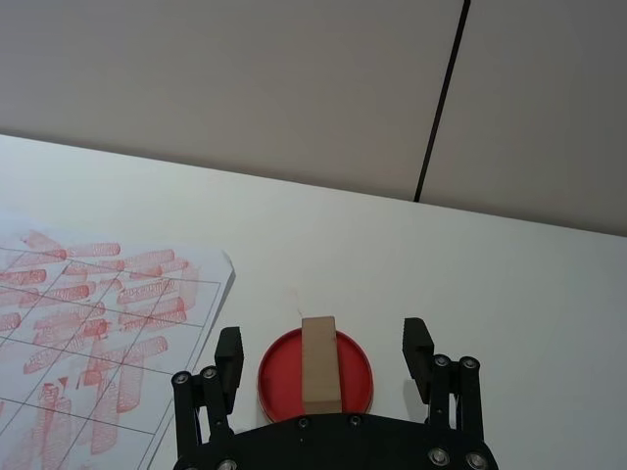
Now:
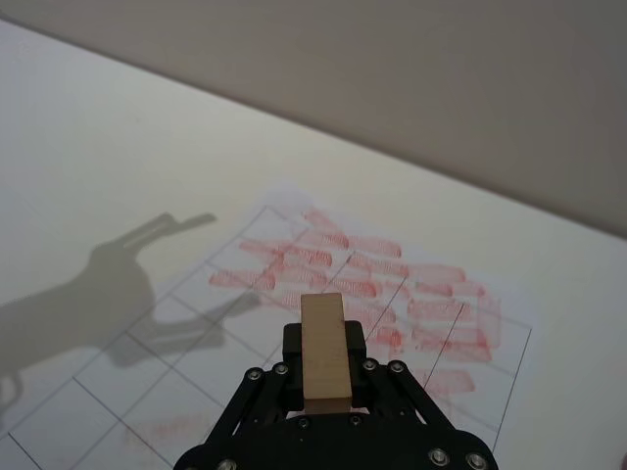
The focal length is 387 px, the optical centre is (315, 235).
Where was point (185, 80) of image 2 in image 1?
out of view
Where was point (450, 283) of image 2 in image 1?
[161, 264]
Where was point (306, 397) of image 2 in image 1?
on the gripper
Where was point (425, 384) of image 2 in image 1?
[124, 357]
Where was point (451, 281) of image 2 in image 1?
[162, 262]
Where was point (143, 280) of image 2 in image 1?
out of view
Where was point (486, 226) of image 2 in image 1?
[205, 205]
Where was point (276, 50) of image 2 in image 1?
out of view
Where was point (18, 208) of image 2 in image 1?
out of view
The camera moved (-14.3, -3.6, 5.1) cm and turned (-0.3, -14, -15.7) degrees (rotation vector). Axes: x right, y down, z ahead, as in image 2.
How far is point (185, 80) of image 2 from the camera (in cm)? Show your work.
Match in image 1: out of view, so can't triangulate
Depth ≈ 47.4 cm
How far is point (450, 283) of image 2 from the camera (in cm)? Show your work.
Match in image 1: (161, 264)
Lens distortion: small
Without the rotation = (161, 264) rotated by (0.3, 14, 15.7) degrees = (260, 233)
Shift in x = 260 - 450 = -190 px
Pixels from centre = 260 - 315 = -55 px
Depth = (focal length * move right - pixels from centre * move ahead) / shift = (387 * (-14.3) - (-55) * 5.1) / (-190) = (-5534.1 - (-280.5)) / (-190) = -5253.6 / (-190) = 27.7 cm
